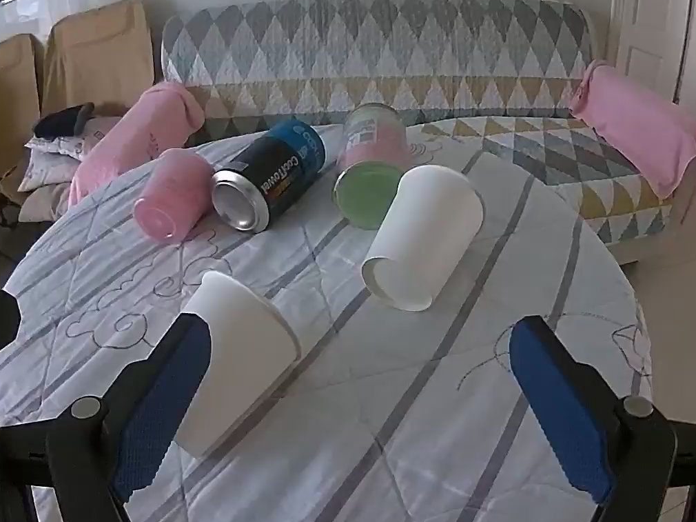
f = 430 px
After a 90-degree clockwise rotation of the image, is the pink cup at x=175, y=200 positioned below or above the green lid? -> above
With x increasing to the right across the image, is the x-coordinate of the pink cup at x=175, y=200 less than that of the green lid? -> yes
